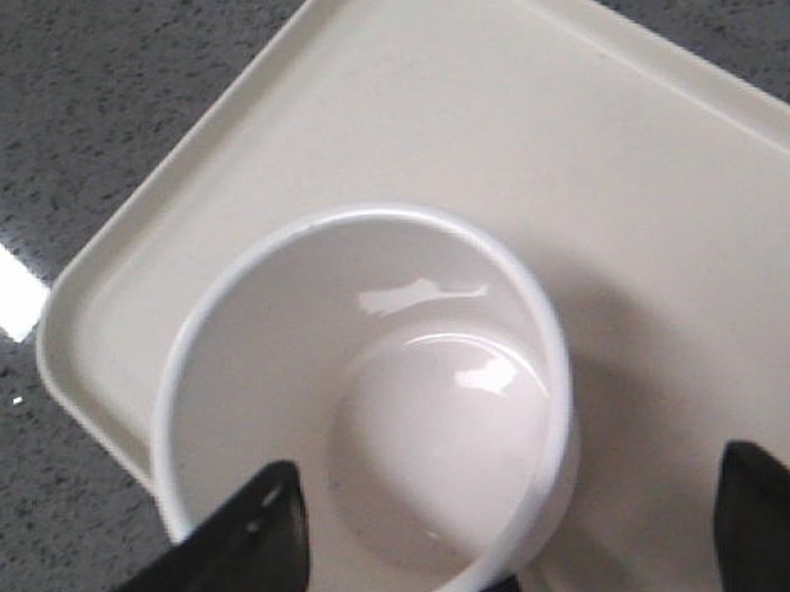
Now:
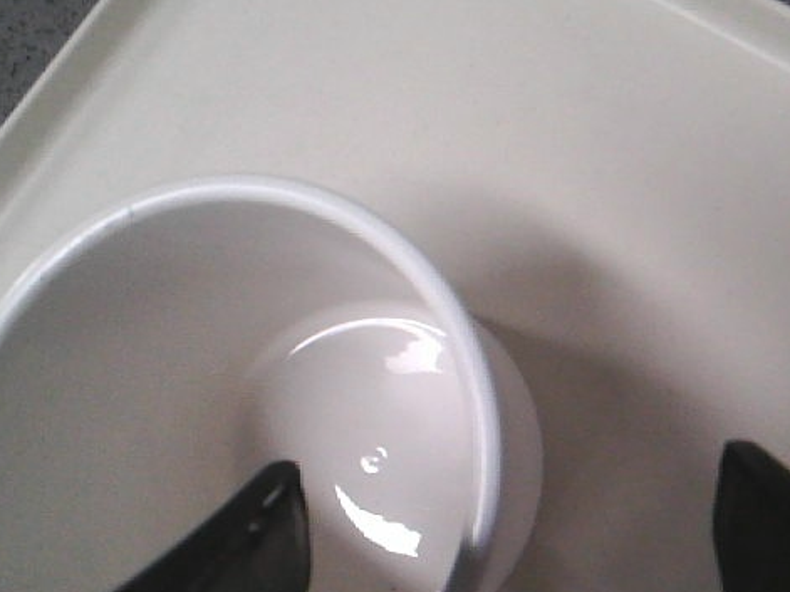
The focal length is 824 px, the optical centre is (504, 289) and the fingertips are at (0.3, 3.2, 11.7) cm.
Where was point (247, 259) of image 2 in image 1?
[378, 267]
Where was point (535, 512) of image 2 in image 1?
[571, 496]
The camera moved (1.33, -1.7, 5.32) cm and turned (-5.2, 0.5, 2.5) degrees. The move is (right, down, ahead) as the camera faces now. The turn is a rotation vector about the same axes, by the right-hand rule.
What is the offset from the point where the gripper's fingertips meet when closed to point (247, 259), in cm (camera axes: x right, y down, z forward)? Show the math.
In image 1: (378, 267)
Lens distortion: small
Corrected for the turn = (378, 267) rotated by (5.2, -0.5, -2.5) degrees = (367, 197)
Disparity in x = 367 - 247 = 120 px
Pixels from centre = 367 - 504 = -137 px
Depth = (focal length * move right - pixels from centre * move ahead) / disparity = (824 * 1.33 - (-137) * 5.32) / 120 = (1095.92 - (-728.84)) / 120 = 1824.76 / 120 = 15.2 cm
Right of the camera = (x - centre x) * depth / focal length = (247 - 504) * 15.2 / 824 = -4.7 cm
Down from the camera = (y - centre y) * depth / focal length = (259 - 289) * 15.2 / 824 = -0.6 cm
Offset = (right, down, depth) - fingertips = (-4.7, -0.6, 15.2) - (0.3, 3.2, 11.7) = (-5.0, -3.8, 3.5) cm
Between the fingers? no
